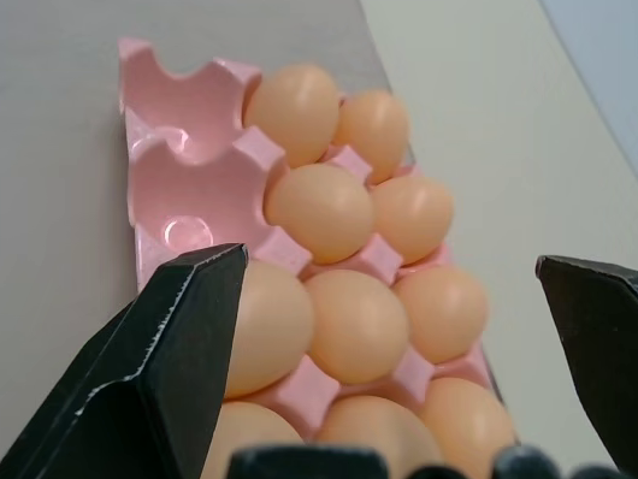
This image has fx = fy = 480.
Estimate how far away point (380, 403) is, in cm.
15.3
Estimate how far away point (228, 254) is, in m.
0.09
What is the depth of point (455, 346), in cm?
18.8
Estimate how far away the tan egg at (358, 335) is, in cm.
16.1
